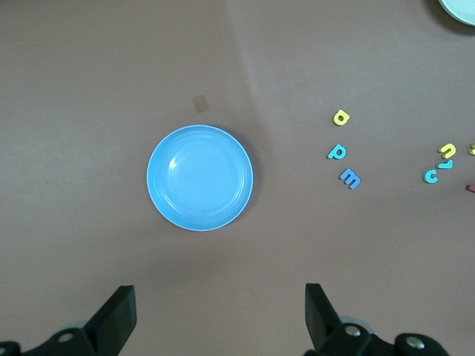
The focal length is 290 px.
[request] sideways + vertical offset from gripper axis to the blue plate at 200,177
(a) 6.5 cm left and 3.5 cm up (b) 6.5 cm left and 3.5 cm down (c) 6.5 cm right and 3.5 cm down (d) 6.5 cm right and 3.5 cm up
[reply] a
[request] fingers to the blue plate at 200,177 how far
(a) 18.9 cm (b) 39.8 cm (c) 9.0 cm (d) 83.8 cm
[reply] b
